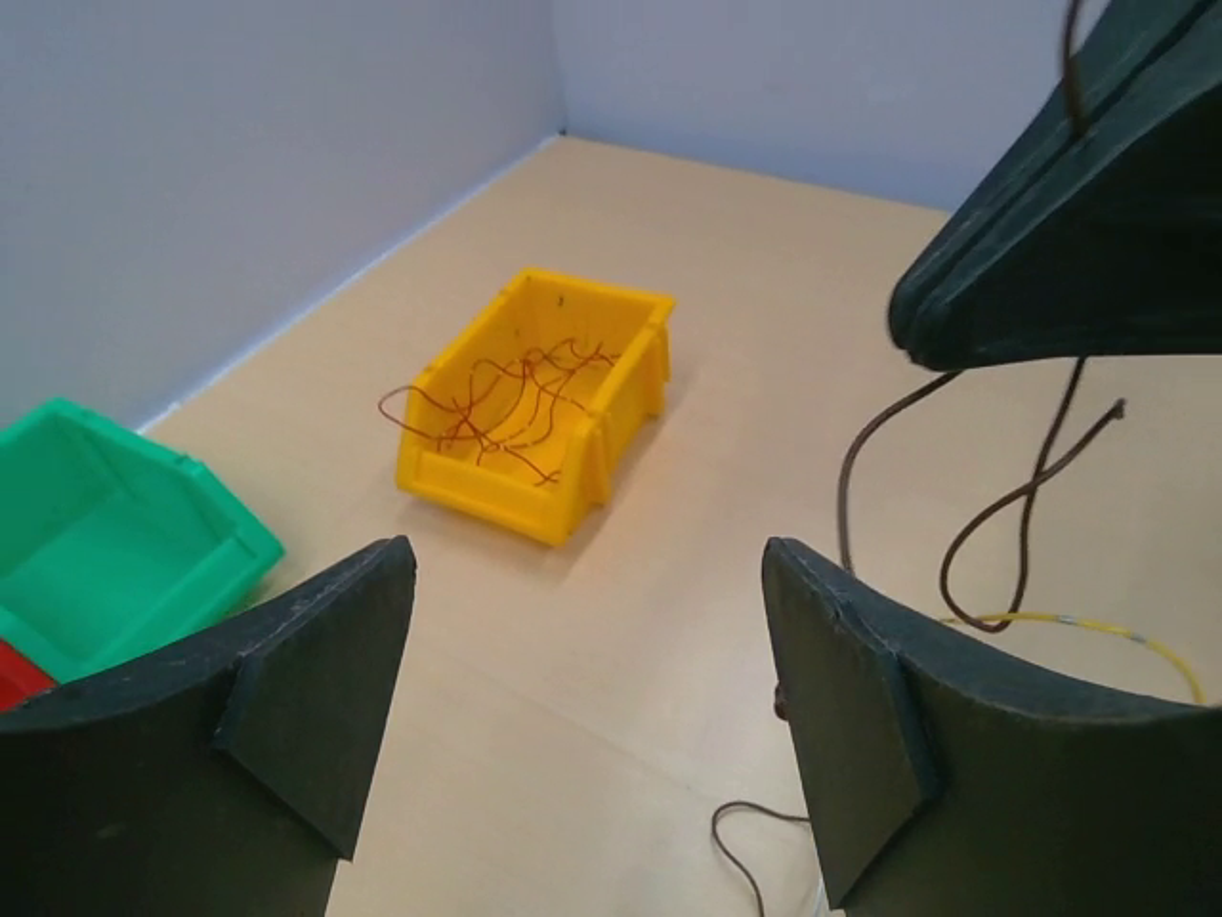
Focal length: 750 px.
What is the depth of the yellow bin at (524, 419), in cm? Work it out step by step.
Actual size: about 13.6 cm
Opposite edges: (438, 357), (637, 431)
Size in the image = sqrt((637 - 438)^2 + (431 - 357)^2) = 212 px
Depth = focal length * actual size / size in the image = 750 * 13.6 / 212 = 48.1 cm
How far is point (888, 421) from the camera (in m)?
0.512
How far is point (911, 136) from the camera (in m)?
0.708
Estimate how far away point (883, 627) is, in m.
0.094
